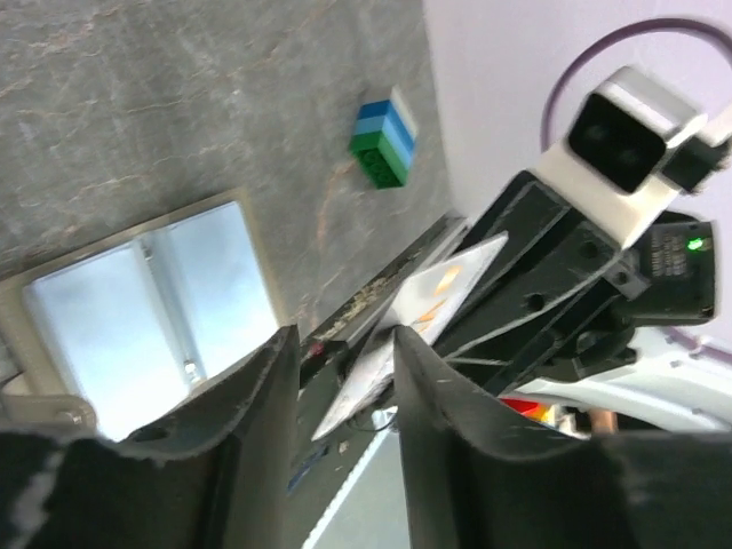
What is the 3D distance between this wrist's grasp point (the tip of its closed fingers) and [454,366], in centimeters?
10.4

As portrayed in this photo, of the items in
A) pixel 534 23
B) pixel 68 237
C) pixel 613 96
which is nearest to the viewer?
pixel 613 96

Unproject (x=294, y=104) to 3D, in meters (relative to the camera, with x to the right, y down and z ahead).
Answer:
(-0.057, -0.135, 0.392)

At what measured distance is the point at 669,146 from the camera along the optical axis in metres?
0.201

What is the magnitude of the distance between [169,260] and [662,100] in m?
0.250

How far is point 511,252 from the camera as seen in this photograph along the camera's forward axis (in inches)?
8.89

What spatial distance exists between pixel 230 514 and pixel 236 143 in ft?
0.989

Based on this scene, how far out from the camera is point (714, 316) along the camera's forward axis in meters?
0.284

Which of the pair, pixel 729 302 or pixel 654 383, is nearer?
pixel 654 383

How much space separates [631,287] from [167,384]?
24.4cm

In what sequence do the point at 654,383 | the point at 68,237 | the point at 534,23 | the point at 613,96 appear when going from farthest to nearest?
the point at 534,23
the point at 654,383
the point at 68,237
the point at 613,96

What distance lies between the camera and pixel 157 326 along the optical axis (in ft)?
0.876

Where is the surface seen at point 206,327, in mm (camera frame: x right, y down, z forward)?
(-96, 32, 294)

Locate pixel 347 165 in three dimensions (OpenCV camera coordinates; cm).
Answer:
(-1.8, -10.1, 46.0)

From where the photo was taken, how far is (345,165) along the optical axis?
1.509 ft

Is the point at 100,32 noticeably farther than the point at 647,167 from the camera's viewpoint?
Yes

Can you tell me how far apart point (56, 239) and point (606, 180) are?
26.0 centimetres

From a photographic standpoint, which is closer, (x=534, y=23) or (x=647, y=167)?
(x=647, y=167)

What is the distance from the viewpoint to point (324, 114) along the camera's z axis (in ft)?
1.410

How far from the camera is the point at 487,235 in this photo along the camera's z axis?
234 mm

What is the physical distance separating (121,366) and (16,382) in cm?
4.7

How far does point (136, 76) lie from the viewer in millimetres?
268

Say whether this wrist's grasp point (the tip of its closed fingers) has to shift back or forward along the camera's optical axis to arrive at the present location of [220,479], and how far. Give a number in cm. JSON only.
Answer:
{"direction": "back", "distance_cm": 8.5}

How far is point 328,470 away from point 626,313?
0.872 ft

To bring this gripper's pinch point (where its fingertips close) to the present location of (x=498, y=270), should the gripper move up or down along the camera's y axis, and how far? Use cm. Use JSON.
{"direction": "up", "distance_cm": 2.1}

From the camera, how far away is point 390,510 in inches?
20.75

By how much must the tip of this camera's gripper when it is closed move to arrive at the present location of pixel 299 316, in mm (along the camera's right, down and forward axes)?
(-47, 14, 245)
